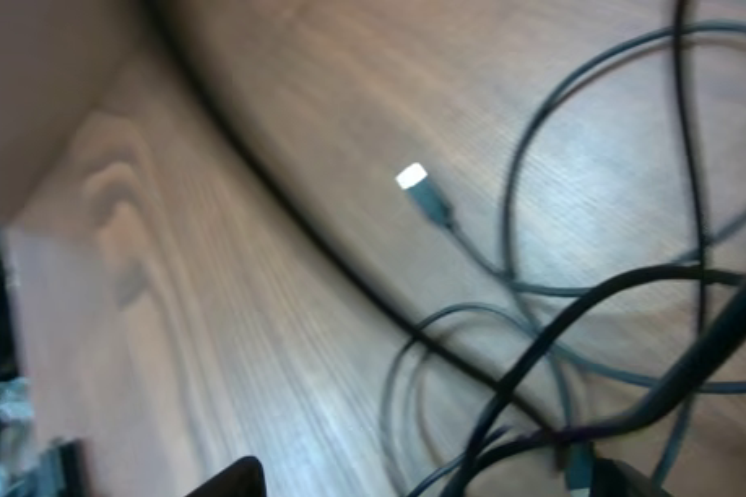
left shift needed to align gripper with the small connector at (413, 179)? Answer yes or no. yes
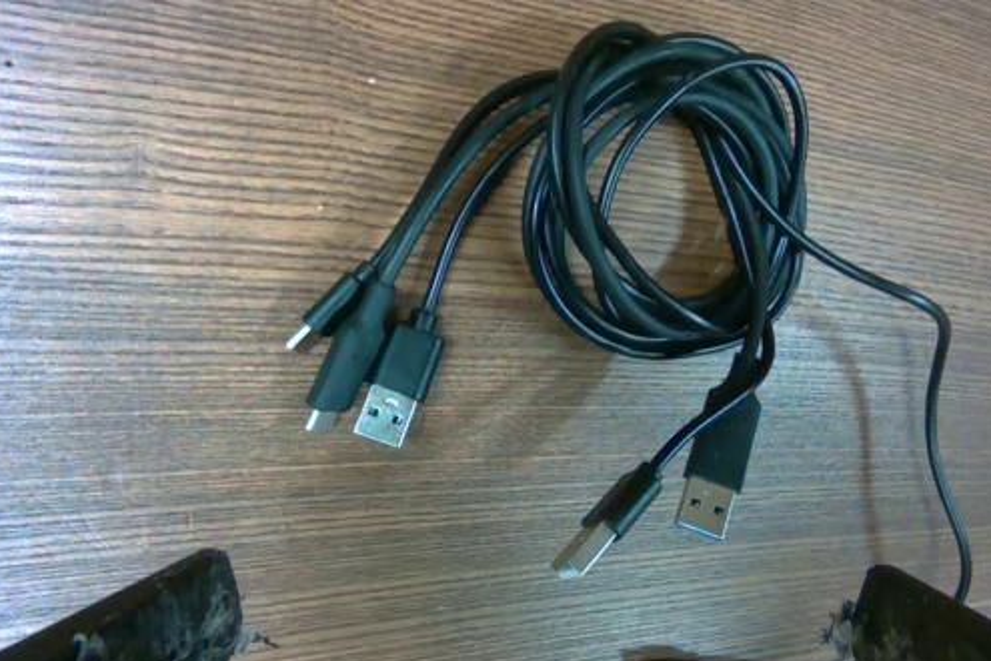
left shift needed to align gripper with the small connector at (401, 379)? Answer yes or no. yes
